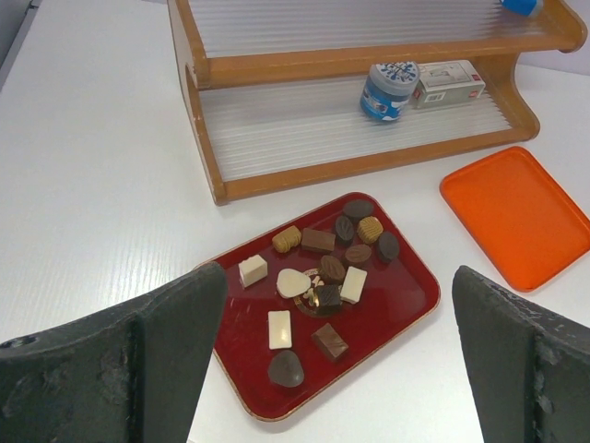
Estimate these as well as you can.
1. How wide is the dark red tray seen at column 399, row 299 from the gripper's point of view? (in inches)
roughly 6.6 inches
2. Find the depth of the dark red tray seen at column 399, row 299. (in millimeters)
roughly 445 millimeters
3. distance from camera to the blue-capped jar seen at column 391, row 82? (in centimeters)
roughly 49.9 centimeters
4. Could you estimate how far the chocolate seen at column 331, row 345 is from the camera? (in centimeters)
roughly 39.0 centimeters
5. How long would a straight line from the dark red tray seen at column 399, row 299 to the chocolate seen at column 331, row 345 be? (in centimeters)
roughly 9.8 centimeters
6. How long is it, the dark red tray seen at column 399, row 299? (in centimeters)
roughly 24.0 centimeters
